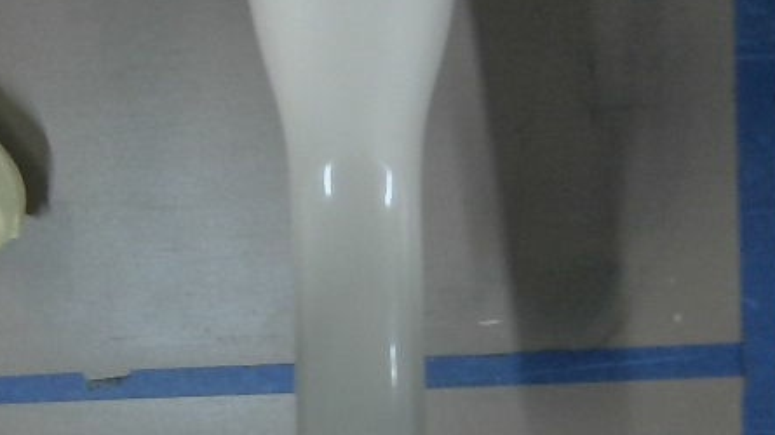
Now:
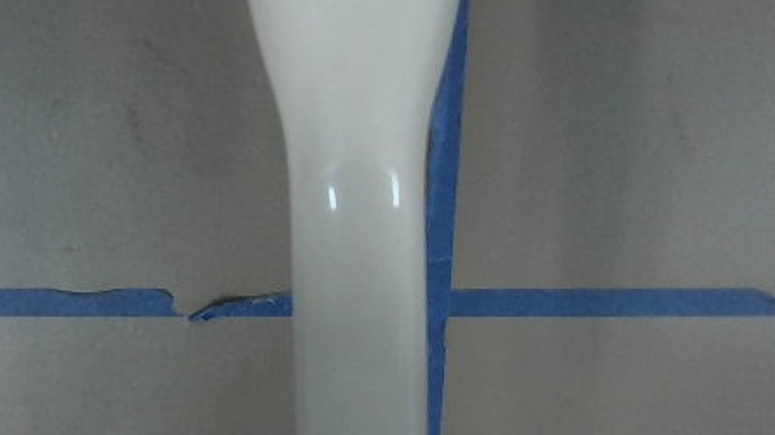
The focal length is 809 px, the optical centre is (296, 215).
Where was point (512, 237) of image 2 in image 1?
out of view
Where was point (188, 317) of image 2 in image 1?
out of view
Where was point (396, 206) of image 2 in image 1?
moved
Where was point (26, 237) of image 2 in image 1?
out of view
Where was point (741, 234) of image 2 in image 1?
out of view
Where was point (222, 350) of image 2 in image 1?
out of view
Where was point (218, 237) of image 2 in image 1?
out of view
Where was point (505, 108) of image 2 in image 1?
out of view
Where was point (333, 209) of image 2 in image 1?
moved
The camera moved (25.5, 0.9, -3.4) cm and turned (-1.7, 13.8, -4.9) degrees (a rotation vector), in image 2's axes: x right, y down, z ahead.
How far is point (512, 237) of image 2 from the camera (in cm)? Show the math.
Match in image 1: out of view, so can't triangulate
Depth by eye ≈ 25.2 cm
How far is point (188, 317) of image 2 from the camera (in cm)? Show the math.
Match in image 1: out of view, so can't triangulate
Depth by eye ≈ 26.2 cm
